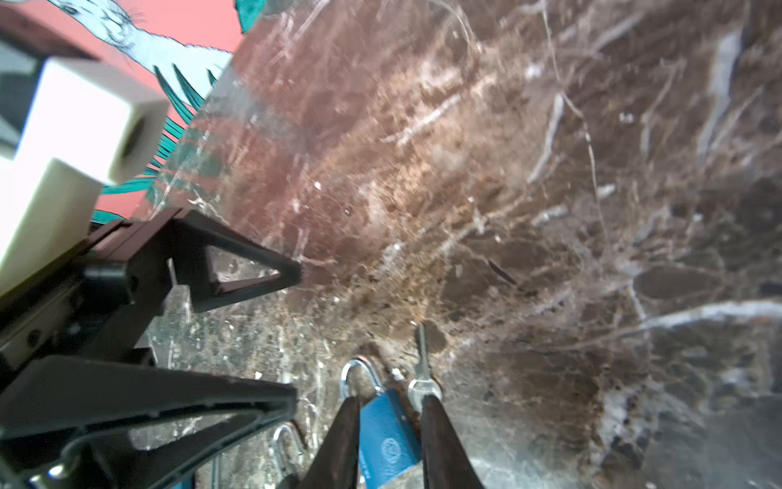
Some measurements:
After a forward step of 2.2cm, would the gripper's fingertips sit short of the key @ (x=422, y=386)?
Yes.
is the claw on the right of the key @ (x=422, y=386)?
No.
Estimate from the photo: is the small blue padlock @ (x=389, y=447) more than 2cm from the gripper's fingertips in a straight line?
Yes.
